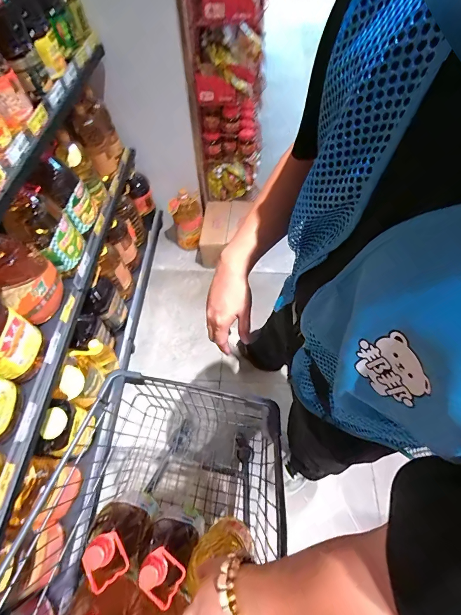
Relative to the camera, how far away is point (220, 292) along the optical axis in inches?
19.54

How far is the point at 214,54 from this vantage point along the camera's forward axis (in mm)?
1294

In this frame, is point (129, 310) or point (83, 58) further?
point (129, 310)

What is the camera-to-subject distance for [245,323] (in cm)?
51.9

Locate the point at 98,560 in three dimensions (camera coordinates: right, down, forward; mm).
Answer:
(-216, 413, 521)

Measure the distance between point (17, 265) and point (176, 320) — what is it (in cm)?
76.5

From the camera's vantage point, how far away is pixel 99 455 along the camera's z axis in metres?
1.18

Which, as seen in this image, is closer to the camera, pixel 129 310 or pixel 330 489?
pixel 330 489

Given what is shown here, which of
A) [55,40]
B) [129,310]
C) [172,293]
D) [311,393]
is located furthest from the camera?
[172,293]

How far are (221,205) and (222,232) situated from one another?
19.2cm

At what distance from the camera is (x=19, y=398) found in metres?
0.84

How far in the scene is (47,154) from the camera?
0.90 meters

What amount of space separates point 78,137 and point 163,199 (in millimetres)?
655

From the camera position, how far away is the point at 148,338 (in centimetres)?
143.9

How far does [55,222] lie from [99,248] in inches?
6.72

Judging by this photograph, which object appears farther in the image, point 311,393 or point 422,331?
point 311,393

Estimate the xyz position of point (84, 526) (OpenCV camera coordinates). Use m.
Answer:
(-0.456, 0.682, 0.989)

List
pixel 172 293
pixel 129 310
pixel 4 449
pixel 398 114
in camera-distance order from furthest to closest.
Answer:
pixel 172 293
pixel 129 310
pixel 4 449
pixel 398 114

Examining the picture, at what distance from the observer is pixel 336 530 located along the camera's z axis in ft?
3.47

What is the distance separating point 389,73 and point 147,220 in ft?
5.05

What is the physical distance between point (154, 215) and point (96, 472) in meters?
1.21

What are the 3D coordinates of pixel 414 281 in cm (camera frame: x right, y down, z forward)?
(11.4, -1.6, 19.3)

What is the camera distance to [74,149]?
3.245ft
